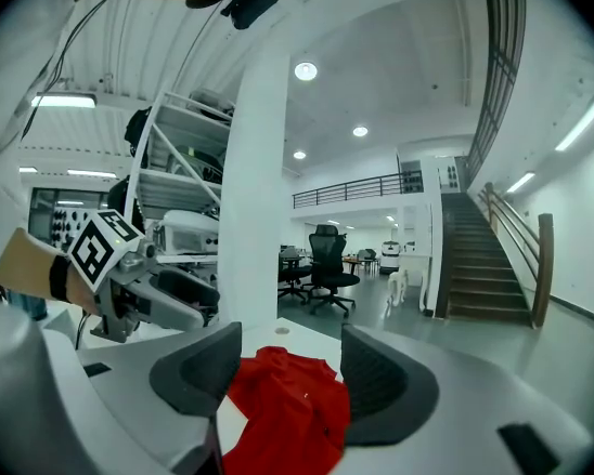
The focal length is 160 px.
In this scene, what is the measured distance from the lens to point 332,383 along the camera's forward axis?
12.02 inches

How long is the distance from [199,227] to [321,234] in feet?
5.731

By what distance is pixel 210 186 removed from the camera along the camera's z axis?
827 millimetres

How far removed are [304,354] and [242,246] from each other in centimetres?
49.5

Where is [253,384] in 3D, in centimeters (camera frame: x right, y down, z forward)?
(-9.7, 33.2, 28.2)

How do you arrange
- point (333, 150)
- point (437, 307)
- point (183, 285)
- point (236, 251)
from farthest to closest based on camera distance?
point (333, 150), point (437, 307), point (236, 251), point (183, 285)

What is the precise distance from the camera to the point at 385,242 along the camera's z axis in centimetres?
483.6

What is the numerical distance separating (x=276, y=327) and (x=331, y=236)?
1.853 metres

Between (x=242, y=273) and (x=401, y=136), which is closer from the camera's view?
(x=242, y=273)

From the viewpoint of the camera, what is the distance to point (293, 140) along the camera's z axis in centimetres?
618.8

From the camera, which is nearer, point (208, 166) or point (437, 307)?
point (208, 166)

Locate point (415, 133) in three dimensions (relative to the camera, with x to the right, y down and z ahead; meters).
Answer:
(4.326, -3.825, 4.698)

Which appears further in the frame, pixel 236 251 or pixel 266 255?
pixel 266 255

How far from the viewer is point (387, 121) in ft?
15.380

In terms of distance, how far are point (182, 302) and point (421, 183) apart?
719.6 cm

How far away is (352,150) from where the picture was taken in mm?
6352

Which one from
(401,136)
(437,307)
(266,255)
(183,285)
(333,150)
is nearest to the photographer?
(183,285)

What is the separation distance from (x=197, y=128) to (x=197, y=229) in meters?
0.675

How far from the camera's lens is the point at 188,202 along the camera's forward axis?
116.1 cm

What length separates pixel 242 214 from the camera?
710mm

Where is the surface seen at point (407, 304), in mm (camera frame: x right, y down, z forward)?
(1645, 980, 2067)

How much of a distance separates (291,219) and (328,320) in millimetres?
6347

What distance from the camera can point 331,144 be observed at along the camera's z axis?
245.92 inches
